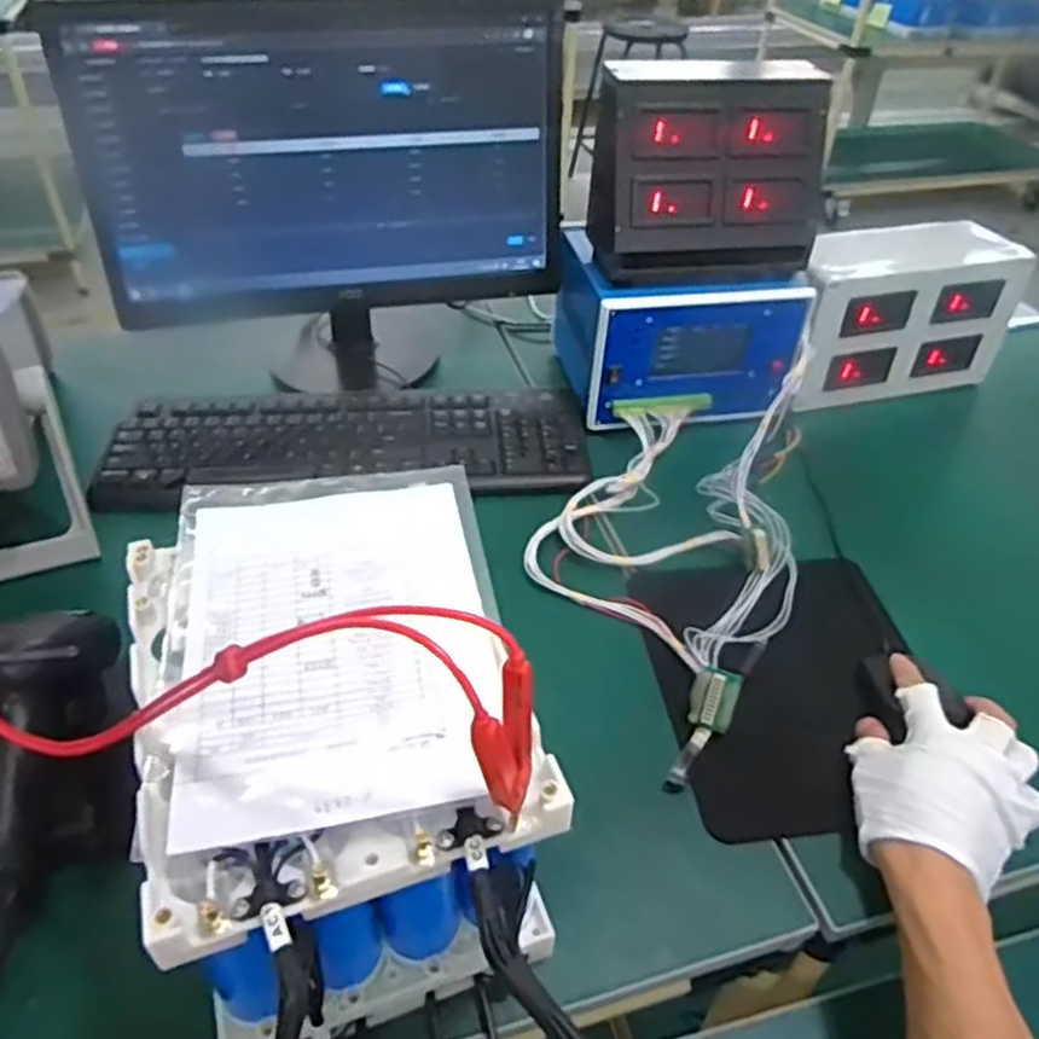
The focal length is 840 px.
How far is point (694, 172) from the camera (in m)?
0.707
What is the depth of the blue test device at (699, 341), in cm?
85.4
